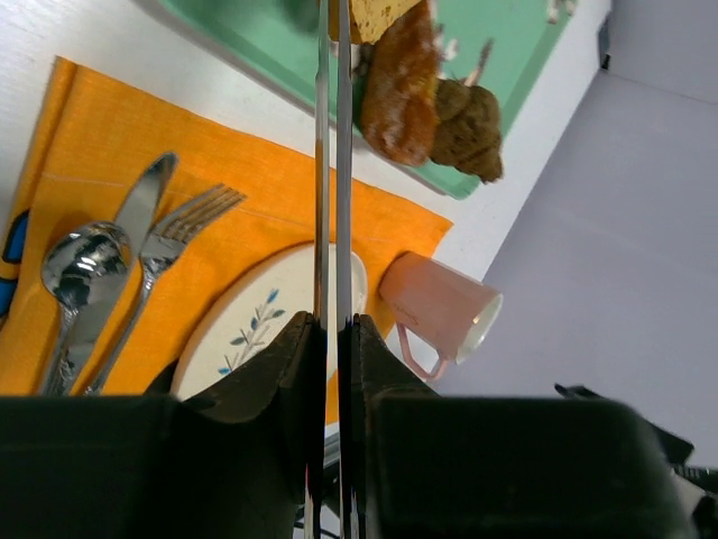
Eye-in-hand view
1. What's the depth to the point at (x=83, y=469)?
3.1 centimeters
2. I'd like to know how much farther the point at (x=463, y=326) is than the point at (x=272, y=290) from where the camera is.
9.0 centimeters
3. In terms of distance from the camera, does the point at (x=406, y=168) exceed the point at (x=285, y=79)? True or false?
true
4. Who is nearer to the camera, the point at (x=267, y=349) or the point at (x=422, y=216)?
the point at (x=267, y=349)
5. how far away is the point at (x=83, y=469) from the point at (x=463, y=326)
40.2 centimeters
